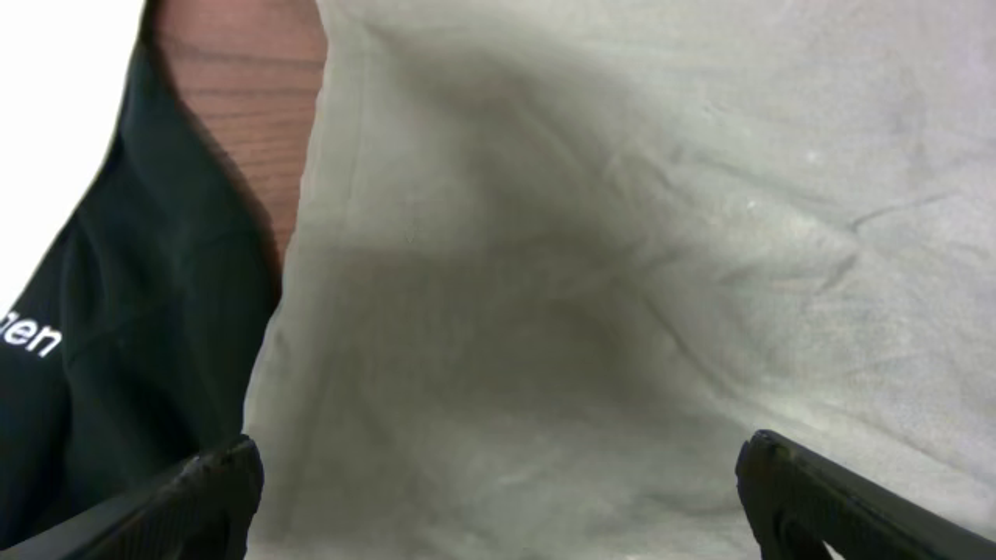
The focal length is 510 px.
the black garment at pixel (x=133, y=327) L/R of the fingertips ... left
end effector approach distance the black garment ... 7.7 centimetres
